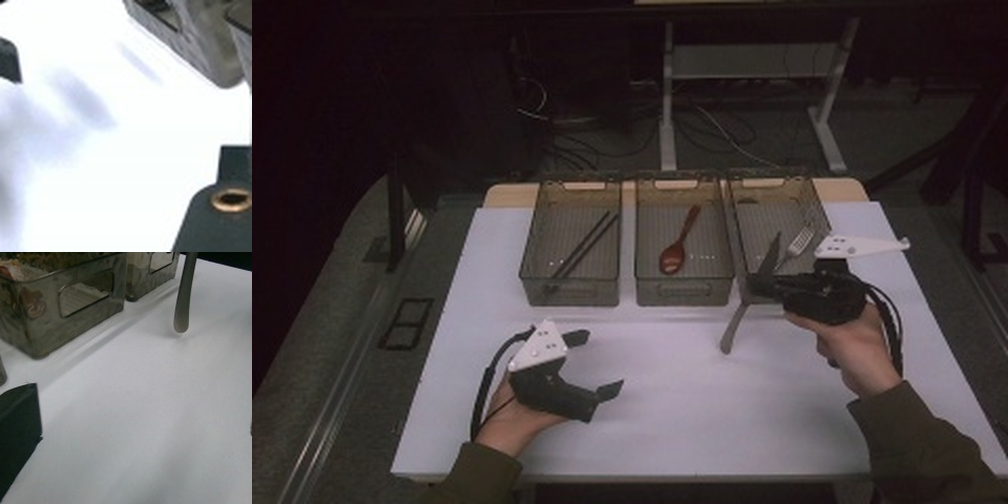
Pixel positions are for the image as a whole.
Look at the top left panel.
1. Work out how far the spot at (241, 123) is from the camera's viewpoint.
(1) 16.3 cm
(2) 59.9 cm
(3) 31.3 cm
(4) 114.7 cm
(3)
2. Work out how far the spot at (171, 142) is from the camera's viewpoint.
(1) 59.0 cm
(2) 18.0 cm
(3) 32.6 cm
(3)
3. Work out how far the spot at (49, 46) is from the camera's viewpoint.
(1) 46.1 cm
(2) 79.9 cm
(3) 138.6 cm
(1)
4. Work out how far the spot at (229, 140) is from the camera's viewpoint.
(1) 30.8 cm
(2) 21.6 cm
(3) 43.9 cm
(1)
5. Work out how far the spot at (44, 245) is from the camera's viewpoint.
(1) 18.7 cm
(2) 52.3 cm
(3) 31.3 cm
(3)
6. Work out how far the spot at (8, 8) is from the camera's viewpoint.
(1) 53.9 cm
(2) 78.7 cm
(1)
